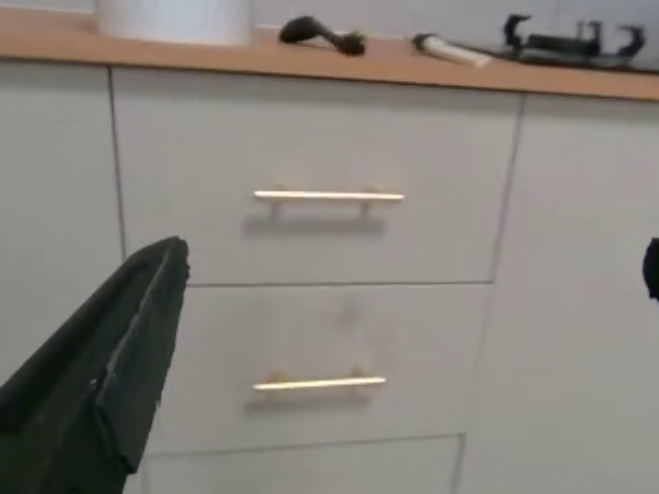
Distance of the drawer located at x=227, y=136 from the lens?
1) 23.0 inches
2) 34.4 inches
1)

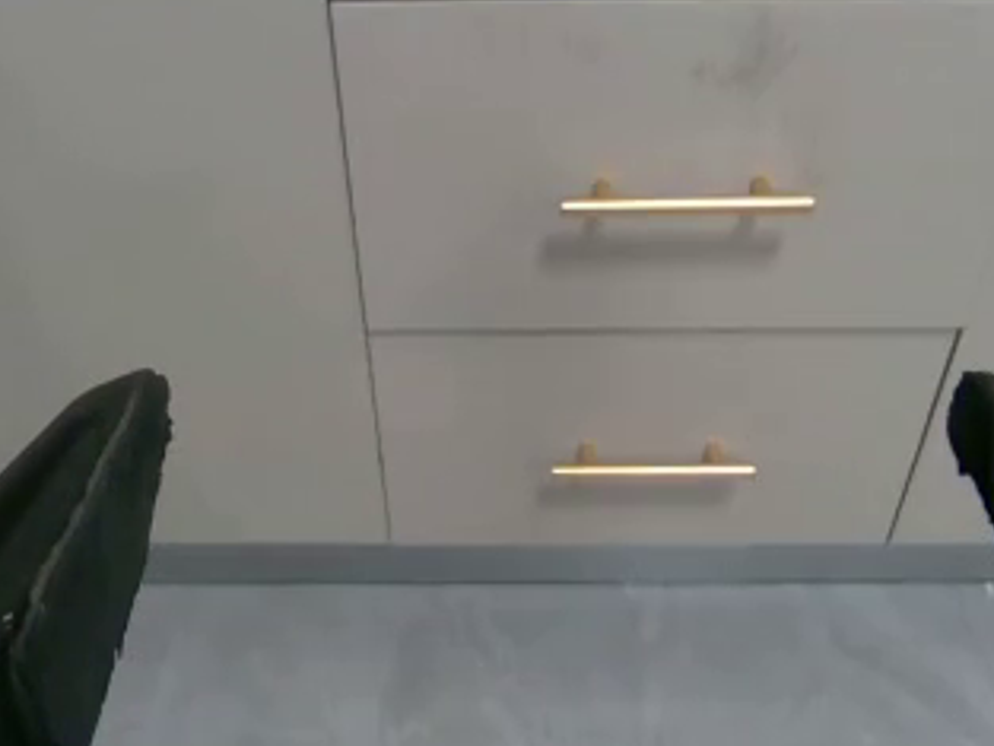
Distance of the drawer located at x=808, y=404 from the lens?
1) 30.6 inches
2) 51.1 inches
1)

